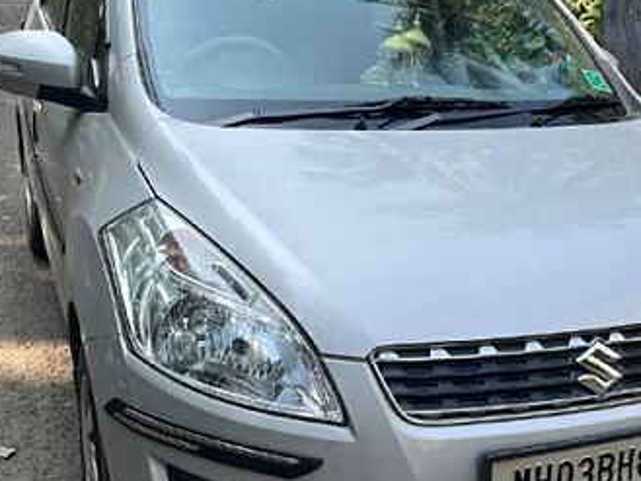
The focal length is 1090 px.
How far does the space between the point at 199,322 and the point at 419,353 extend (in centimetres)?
43

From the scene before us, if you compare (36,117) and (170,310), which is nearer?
(170,310)

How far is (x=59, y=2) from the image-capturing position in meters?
4.23

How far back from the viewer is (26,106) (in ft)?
15.7

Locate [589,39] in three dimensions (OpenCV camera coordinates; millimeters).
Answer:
(867, -648, 3469)

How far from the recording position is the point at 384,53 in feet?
9.97

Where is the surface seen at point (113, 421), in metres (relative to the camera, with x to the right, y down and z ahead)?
(-0.41, 0.36, 2.20)

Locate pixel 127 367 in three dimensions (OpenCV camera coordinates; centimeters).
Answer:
(-38, 25, 216)

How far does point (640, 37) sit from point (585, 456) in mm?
7102

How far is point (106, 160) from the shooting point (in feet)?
9.00

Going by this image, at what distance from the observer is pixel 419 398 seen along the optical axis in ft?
6.40

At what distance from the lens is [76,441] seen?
11.4 ft

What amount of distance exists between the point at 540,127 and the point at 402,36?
0.52 metres

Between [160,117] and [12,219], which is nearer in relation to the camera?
[160,117]

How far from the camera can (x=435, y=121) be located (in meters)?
2.78

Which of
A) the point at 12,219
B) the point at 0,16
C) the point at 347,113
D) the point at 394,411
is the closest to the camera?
the point at 394,411

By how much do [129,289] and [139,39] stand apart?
0.91 metres

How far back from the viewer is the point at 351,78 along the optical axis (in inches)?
115

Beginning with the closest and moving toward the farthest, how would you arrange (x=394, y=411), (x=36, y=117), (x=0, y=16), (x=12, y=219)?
(x=394, y=411) < (x=36, y=117) < (x=12, y=219) < (x=0, y=16)

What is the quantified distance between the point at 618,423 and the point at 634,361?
13 centimetres

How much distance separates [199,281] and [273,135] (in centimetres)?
59

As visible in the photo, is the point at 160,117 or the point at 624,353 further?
the point at 160,117

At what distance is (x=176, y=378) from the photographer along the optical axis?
206 cm
